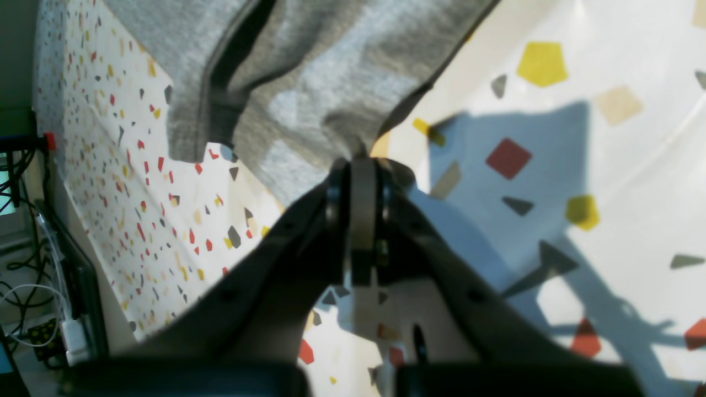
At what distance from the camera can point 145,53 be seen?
216 millimetres

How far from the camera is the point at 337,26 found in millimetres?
112

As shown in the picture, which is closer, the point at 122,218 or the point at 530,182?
the point at 530,182

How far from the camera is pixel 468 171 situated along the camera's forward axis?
0.330 feet

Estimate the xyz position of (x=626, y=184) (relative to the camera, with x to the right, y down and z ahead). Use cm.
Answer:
(7.0, -0.4, 7.7)

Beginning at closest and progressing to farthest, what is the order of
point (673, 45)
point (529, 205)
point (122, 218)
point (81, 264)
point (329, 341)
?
point (673, 45) → point (529, 205) → point (329, 341) → point (122, 218) → point (81, 264)

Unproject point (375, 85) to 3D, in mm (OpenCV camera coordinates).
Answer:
(6, -41, 106)

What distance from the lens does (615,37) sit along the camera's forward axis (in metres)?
0.07

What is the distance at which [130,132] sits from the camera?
26.4 centimetres

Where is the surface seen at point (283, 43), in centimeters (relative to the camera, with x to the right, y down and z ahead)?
(-2.9, -6.2, 11.7)

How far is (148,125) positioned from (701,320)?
319 mm

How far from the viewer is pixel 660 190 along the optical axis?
0.07 m

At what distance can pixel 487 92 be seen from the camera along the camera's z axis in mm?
92

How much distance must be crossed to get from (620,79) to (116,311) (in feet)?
1.90

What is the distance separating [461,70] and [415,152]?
0.03 metres

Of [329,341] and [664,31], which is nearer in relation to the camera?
[664,31]

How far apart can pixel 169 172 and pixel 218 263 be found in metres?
0.08

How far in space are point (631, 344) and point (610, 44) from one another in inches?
3.25

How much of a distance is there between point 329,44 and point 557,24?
0.247 feet

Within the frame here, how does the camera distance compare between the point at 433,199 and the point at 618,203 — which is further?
the point at 433,199

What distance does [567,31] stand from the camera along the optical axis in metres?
0.08

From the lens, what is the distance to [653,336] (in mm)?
81

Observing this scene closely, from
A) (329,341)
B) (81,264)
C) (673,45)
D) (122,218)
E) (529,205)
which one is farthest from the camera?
(81,264)
